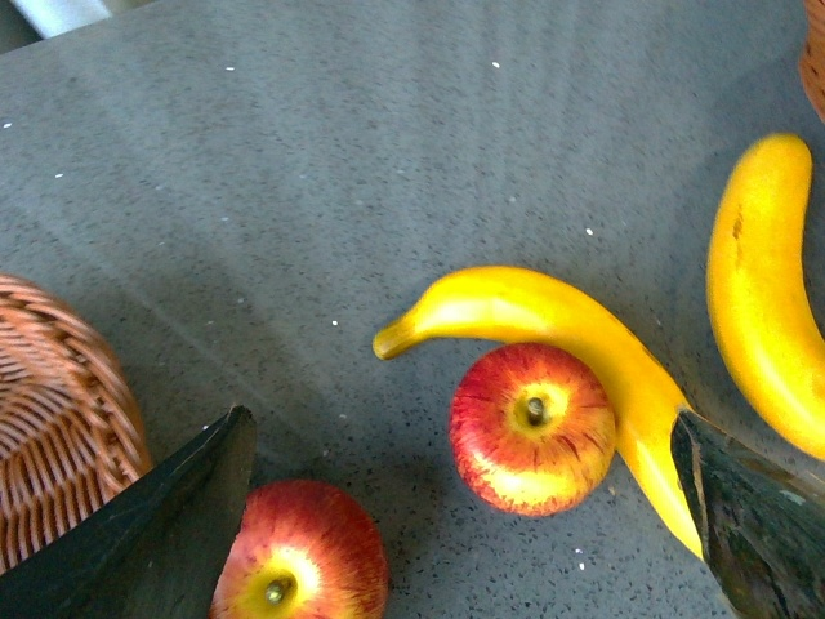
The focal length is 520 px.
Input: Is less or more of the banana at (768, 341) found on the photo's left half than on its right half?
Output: Less
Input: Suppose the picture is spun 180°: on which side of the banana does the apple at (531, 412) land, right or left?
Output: Right
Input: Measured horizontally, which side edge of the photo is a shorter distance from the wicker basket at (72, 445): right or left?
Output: Left
